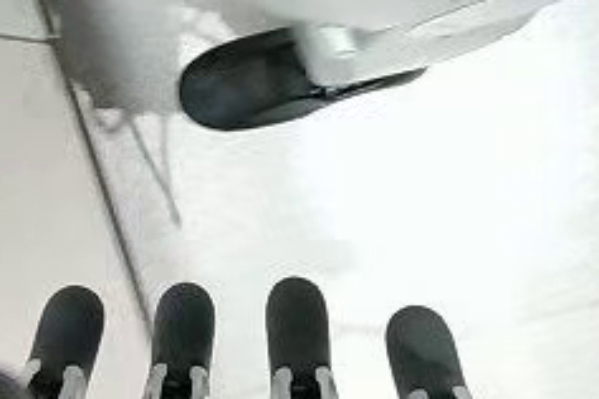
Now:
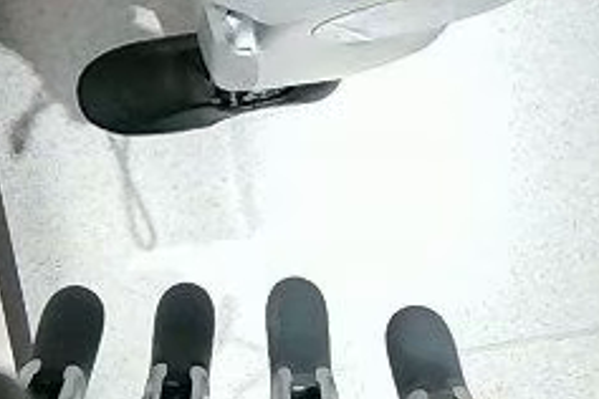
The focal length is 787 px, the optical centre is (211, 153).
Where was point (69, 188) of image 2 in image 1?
[179, 190]
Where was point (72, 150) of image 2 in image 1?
[180, 153]
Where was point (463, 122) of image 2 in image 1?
[558, 80]
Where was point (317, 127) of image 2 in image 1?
[411, 108]
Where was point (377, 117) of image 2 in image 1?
[470, 86]
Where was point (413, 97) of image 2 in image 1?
[504, 61]
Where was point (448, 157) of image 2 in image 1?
[546, 117]
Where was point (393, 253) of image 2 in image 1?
[499, 218]
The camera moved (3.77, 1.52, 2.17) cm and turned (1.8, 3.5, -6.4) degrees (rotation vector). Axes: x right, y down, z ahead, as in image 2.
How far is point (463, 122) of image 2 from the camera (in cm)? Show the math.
Match in image 1: (558, 80)
Lens distortion: too large to triangulate
Depth by eye ~ 59.0 cm
